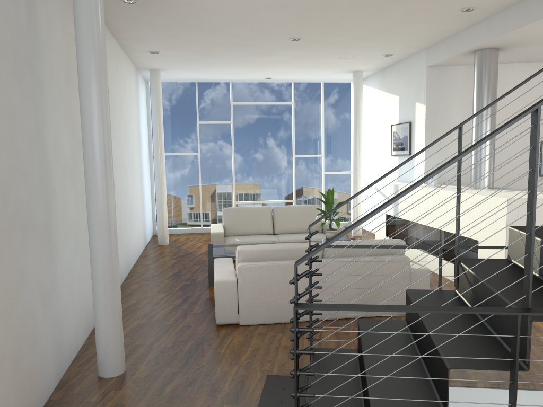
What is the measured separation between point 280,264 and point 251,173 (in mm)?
4538

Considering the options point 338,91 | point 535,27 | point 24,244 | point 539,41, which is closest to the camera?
point 24,244

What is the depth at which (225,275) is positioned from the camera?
3422mm

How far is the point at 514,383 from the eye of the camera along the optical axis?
4.79 feet

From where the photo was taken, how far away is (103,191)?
248cm

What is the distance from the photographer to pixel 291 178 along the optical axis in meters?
7.86

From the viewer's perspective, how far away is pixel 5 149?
6.45ft

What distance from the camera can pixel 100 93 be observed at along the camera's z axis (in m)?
2.43

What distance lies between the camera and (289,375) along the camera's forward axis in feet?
8.46

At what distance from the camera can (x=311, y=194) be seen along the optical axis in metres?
7.93

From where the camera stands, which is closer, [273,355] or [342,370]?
[342,370]

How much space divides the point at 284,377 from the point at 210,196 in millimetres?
5362

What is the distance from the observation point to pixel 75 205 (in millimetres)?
3020

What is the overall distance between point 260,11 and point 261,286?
7.51 ft

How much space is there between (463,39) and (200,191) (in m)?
4.47

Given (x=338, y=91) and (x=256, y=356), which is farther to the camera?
(x=338, y=91)

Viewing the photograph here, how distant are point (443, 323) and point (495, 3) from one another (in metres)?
3.09

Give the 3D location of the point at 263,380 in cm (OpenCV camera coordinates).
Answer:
(-4, 89, 253)

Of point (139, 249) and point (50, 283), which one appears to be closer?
point (50, 283)

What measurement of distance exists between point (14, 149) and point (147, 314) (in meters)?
1.91

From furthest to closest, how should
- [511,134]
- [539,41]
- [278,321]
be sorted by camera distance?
[511,134]
[539,41]
[278,321]

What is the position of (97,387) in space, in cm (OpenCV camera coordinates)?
(-92, 91, 249)

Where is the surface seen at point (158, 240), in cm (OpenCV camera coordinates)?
(-159, 35, 662)
